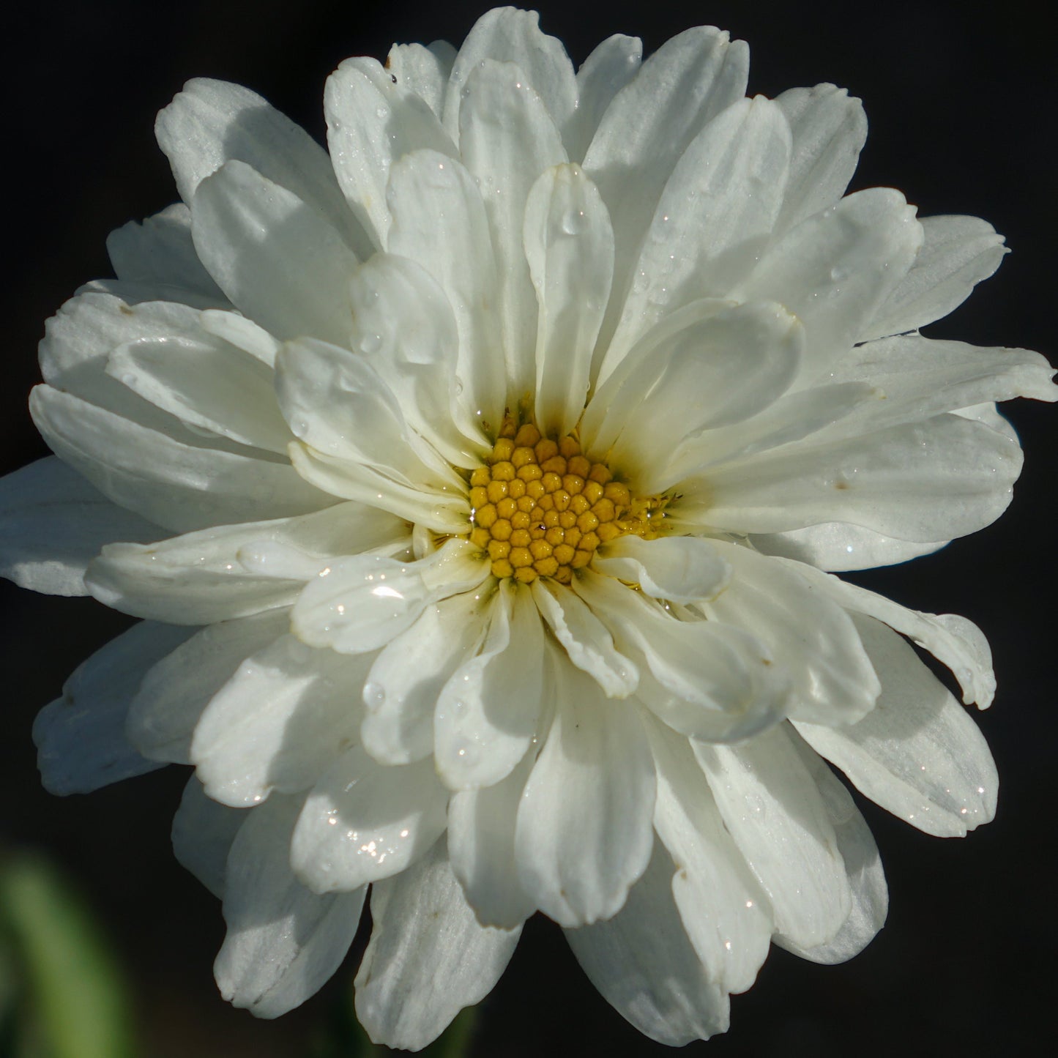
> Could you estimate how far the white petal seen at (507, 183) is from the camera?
9.9 cm
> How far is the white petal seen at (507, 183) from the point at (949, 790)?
4.4 cm
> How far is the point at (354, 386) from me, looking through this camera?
9.4 cm
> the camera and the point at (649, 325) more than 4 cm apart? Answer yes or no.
Yes
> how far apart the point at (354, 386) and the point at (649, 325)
1.9 cm
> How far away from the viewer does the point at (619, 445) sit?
10.5 cm
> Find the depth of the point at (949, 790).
10.0 cm
